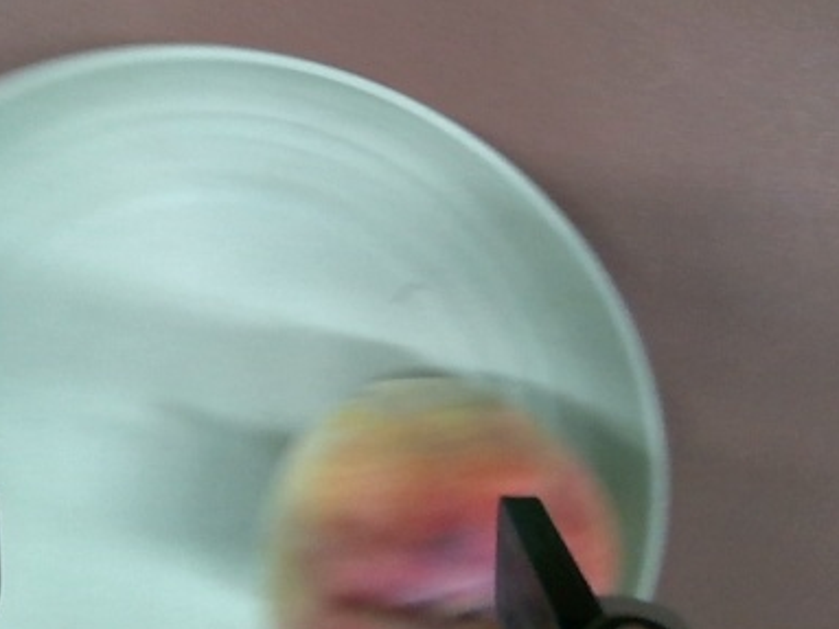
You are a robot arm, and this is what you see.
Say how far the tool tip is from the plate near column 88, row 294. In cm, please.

8.4 cm

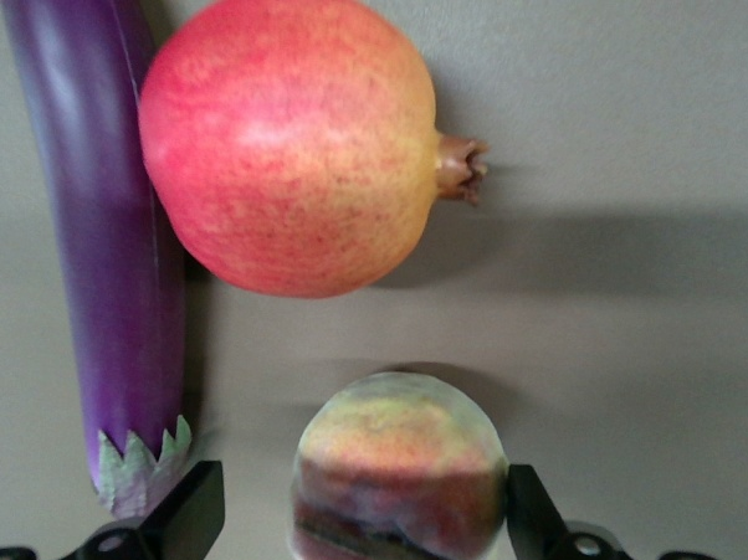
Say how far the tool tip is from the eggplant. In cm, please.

15.8 cm

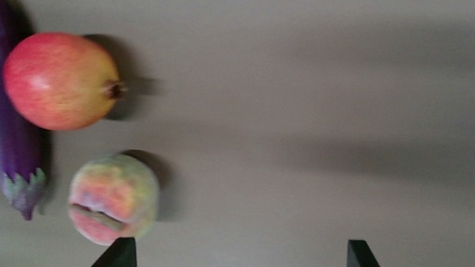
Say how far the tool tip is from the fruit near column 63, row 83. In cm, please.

18.1 cm

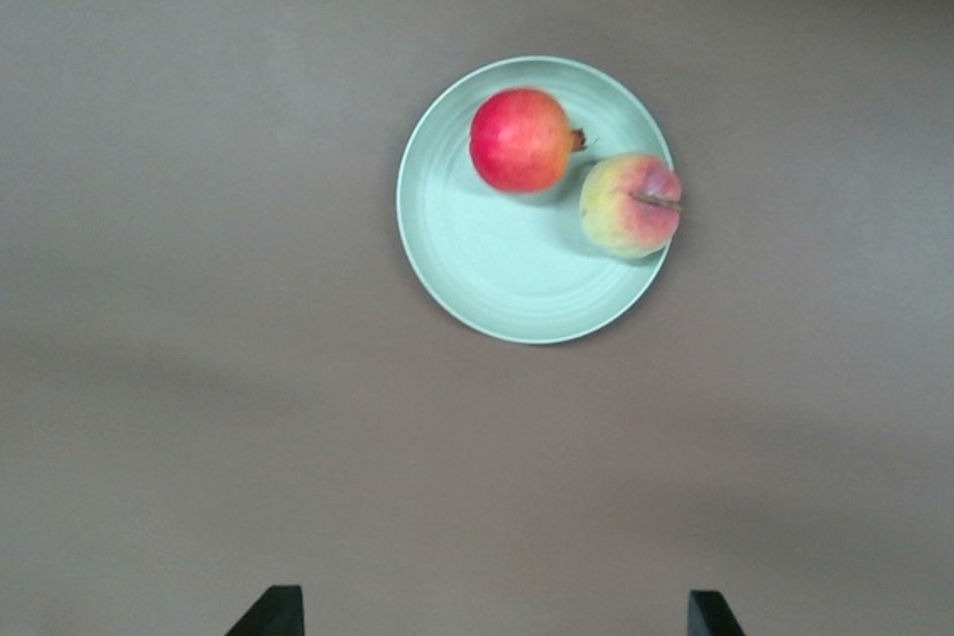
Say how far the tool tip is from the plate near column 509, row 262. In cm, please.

42.3 cm

